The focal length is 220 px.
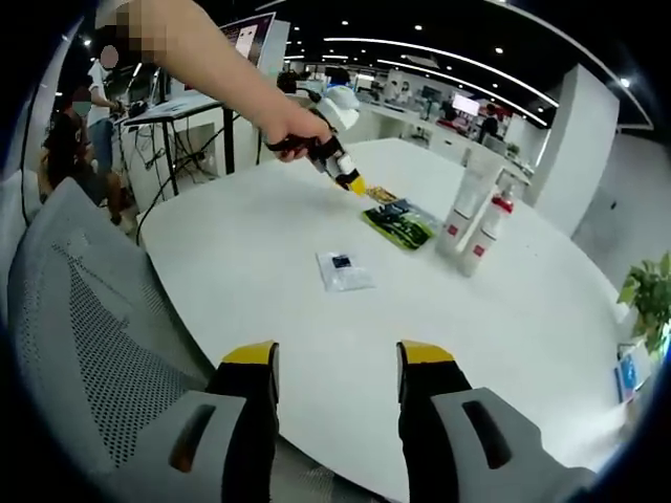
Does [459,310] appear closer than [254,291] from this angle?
No

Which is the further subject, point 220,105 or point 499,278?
point 220,105

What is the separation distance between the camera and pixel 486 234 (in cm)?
26.7

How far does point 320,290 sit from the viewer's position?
0.845 feet

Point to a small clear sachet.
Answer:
(343, 269)

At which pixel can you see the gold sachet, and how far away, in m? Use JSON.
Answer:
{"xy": [380, 193], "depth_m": 0.473}

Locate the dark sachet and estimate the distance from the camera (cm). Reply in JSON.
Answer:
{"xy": [399, 221], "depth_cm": 39.2}

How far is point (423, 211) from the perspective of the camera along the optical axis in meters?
0.450

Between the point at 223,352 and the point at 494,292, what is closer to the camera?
the point at 223,352

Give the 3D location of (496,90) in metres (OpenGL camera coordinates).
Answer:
(4.055, 4.022, -3.446)

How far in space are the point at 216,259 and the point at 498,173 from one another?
0.411 metres

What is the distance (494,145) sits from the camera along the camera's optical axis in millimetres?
2770

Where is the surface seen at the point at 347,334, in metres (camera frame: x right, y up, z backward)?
(0.010, -0.091, -0.220)

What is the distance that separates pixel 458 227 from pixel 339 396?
0.286 meters

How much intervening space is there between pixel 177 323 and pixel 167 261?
10.4 centimetres

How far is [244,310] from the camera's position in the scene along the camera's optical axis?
8.65 inches

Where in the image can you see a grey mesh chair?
(84, 314)

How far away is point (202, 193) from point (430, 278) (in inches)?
17.24

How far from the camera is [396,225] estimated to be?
0.381 m

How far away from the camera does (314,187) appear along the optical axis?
44.8cm

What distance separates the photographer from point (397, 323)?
0.784ft
